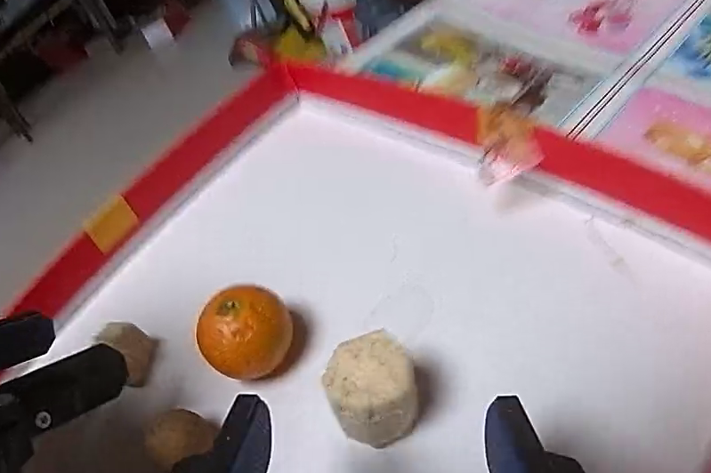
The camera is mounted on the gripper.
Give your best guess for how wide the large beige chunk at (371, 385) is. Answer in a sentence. For the large beige chunk at (371, 385), the width is 2.4 centimetres.
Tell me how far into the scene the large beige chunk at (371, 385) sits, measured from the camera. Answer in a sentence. In camera coordinates, the large beige chunk at (371, 385) has a depth of 14.4 centimetres.
